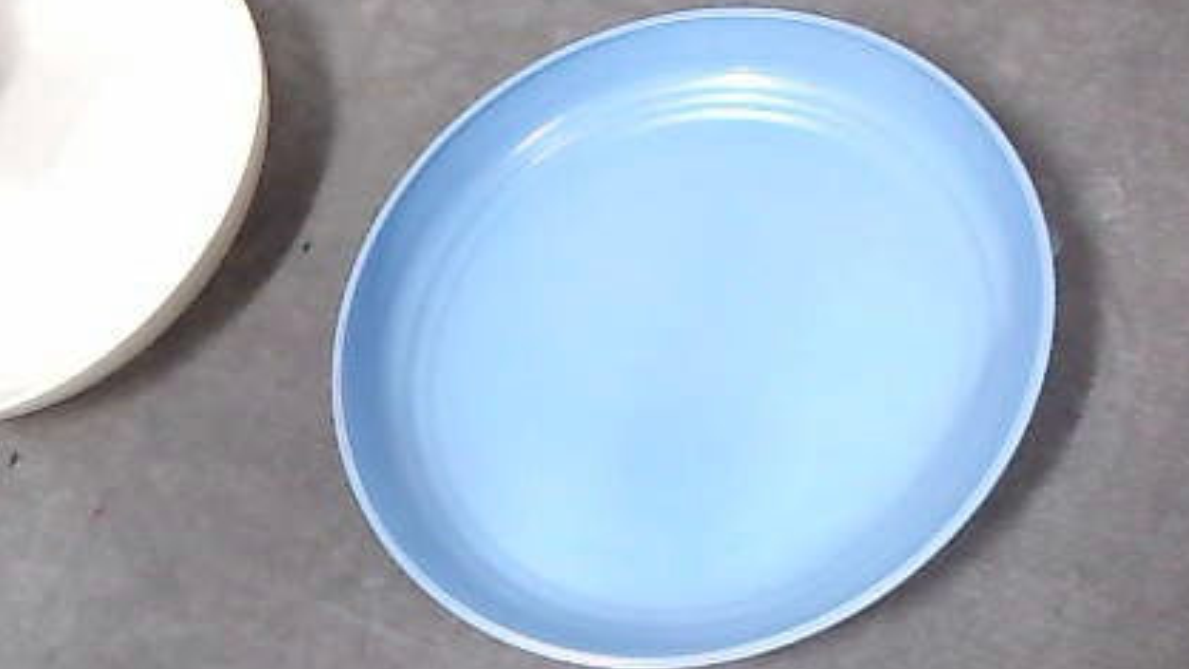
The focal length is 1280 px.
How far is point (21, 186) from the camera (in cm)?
47.2
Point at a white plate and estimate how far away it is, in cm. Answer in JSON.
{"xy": [46, 186], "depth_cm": 46.6}
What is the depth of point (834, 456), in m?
0.342
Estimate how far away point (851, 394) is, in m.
0.348
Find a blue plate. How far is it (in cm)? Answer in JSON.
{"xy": [692, 343], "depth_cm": 36.8}
